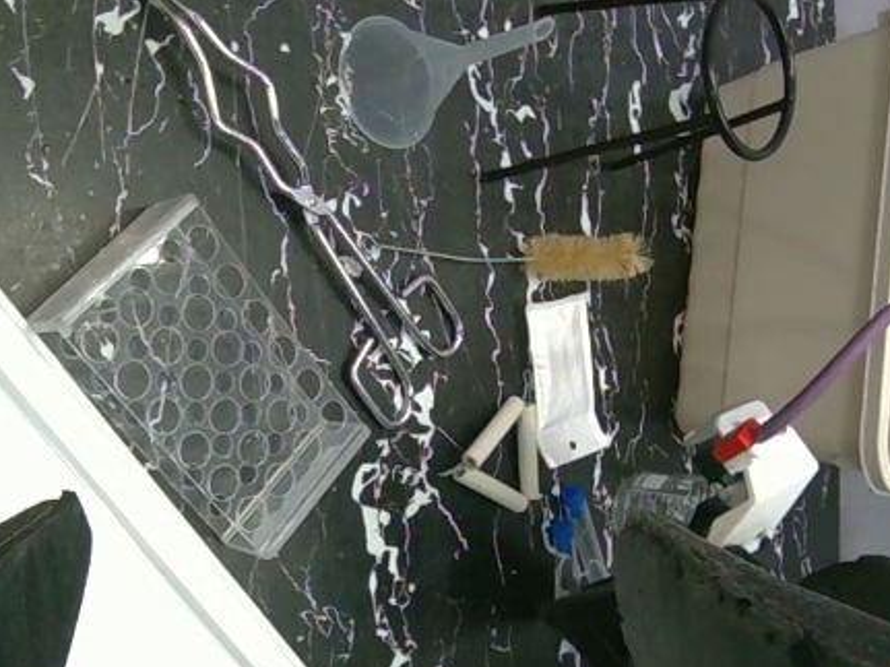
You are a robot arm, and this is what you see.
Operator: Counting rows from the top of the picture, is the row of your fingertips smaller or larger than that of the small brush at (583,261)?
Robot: Larger
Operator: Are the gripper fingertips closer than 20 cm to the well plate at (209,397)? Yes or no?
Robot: No
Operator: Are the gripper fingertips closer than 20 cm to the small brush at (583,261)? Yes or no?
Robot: No
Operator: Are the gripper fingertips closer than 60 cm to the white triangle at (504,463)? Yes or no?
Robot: Yes
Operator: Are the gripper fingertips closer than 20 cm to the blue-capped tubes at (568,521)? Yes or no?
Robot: No
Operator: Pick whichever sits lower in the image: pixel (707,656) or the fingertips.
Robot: Pixel (707,656)
